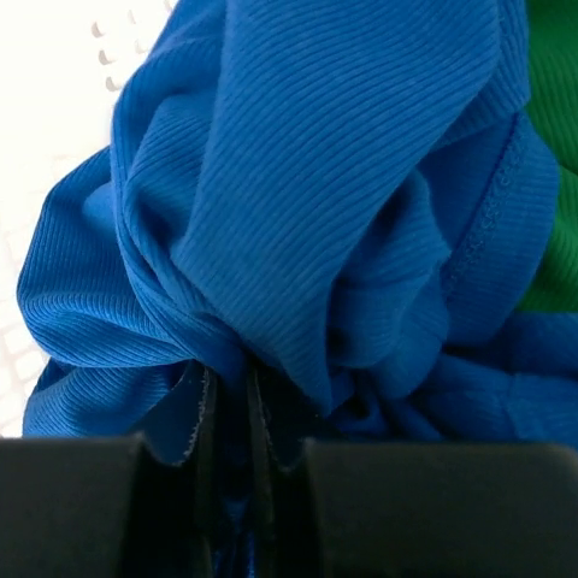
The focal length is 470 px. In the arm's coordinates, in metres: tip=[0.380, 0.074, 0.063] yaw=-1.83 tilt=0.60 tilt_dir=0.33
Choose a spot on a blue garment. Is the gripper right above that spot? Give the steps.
Blue garment: at (319, 195)
Where the gripper would land: (278, 299)
Offset right in the image ≈ 0.032 m
Offset up in the image ≈ 0.059 m
Image right, in the arm's axes = (cos(yaw), sin(yaw)) = (cos(-1.83), sin(-1.83)) = (-0.256, -0.967)
Image up, in the arm's axes = (-sin(yaw), cos(yaw)) = (0.967, -0.256)
Move = offset right × image right + offset up × image up = 0.032 × (-0.256, -0.967) + 0.059 × (0.967, -0.256) = (0.049, -0.046) m
Target = tip + move = (0.380, 0.074) + (0.049, -0.046) = (0.429, 0.028) m
Distance to move = √(0.049² + (-0.046)²) = 0.067 m
Lined up (within 0.02 m)? 0.067 ≥ 0.02, so no
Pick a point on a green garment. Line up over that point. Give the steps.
Green garment: at (576, 35)
Where the gripper would land: (278, 299)
Offset right in the image ≈ 0.077 m
Offset up in the image ≈ 0.088 m
Image right, in the arm's axes = (cos(yaw), sin(yaw)) = (cos(-1.83), sin(-1.83)) = (-0.256, -0.967)
Image up, in the arm's axes = (-sin(yaw), cos(yaw)) = (0.967, -0.256)
Move = offset right × image right + offset up × image up = 0.077 × (-0.256, -0.967) + 0.088 × (0.967, -0.256) = (0.065, -0.097) m
Target = tip + move = (0.380, 0.074) + (0.065, -0.097) = (0.445, -0.023) m
Distance to move = √(0.065² + (-0.097)²) = 0.117 m
Lined up before the move (within 0.02 m)? 0.117 ≥ 0.02, so no
